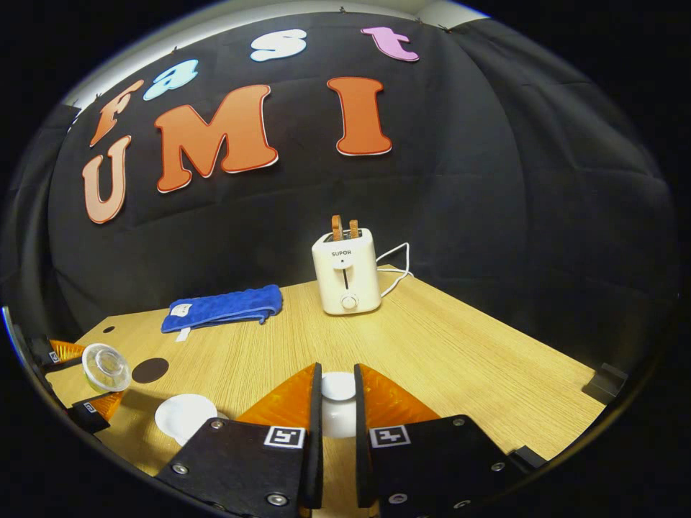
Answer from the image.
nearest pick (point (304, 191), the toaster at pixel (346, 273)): the toaster at pixel (346, 273)
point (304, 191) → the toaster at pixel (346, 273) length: 321 millimetres
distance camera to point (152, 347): 356 millimetres
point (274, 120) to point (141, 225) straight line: 539 millimetres
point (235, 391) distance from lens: 250 millimetres
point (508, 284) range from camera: 571 millimetres
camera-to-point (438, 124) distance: 580 millimetres
